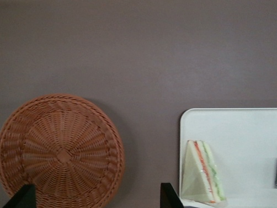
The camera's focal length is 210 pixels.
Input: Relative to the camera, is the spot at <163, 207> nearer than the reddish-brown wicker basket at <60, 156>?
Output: yes
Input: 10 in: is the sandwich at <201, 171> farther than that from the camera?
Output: yes
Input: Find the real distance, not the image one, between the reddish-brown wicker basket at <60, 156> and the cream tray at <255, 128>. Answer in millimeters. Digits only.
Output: 476
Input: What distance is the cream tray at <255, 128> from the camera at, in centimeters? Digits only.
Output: 53.0
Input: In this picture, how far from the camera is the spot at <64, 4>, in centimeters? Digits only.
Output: 51.4
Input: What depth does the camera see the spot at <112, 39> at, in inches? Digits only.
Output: 20.4
